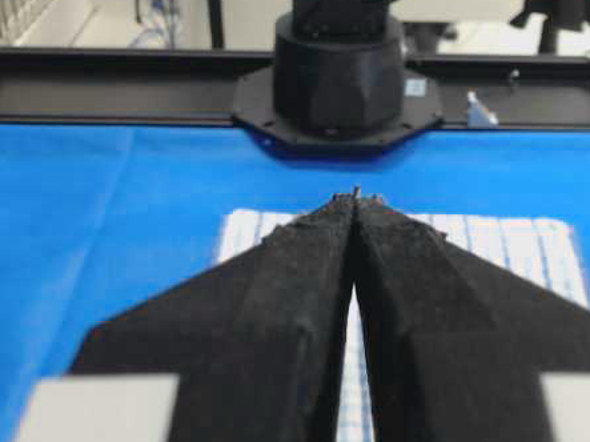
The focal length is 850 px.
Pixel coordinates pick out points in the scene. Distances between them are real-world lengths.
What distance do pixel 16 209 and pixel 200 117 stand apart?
0.680ft

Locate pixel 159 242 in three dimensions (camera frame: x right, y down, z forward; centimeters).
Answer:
(-2.2, 0.4, 13.8)

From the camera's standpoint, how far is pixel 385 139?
75.4 centimetres

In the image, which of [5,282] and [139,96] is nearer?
[5,282]

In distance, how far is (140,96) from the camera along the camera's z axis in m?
0.862

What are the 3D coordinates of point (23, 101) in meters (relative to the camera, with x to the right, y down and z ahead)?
(-0.271, -0.119, 0.851)

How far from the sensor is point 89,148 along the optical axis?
2.535 feet

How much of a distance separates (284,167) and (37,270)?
634 mm

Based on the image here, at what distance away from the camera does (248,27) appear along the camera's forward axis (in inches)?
60.08

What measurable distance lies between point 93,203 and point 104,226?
0.129ft

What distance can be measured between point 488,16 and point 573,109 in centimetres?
68.8

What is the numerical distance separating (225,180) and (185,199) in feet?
0.141

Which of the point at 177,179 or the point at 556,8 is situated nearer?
the point at 177,179

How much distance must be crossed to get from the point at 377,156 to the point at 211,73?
240 millimetres

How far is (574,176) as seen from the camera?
0.728m

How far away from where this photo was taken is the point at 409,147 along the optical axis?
77.3cm

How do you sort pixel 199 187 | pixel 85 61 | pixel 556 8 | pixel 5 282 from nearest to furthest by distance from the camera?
pixel 5 282
pixel 199 187
pixel 85 61
pixel 556 8

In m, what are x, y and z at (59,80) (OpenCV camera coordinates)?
(-0.247, -0.148, 0.893)

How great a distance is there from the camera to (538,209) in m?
0.684

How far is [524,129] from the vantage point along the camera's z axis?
2.617ft

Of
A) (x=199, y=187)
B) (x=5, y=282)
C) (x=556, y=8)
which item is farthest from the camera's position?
(x=556, y=8)

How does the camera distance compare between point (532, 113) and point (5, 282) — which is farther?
point (532, 113)

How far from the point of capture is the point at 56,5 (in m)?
2.044
